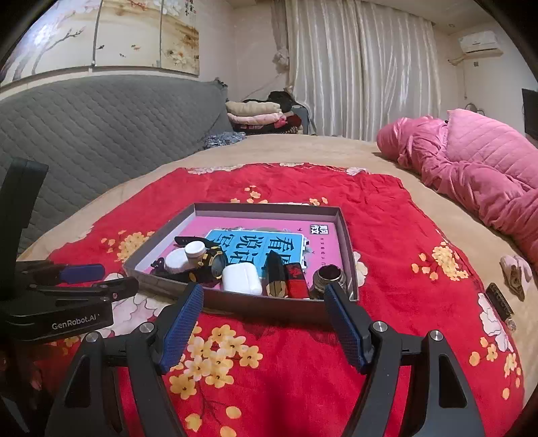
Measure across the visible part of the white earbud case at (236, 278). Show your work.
True span ≈ 4.5 cm
Edge pixels: (222, 278), (259, 278)
Span in the image = 259 − 222 = 37 px
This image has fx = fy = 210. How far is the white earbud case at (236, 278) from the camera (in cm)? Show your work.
Distance from the camera = focal length × true span ÷ span in the image = 210 × 4.5 ÷ 37 = 25.5 cm
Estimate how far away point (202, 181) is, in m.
0.62
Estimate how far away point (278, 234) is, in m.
0.35
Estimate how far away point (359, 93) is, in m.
2.04
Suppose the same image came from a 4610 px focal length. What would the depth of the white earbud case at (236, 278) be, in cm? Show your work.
Distance from the camera = focal length × true span ÷ span in the image = 4610 × 4.5 ÷ 37 = 560.7 cm
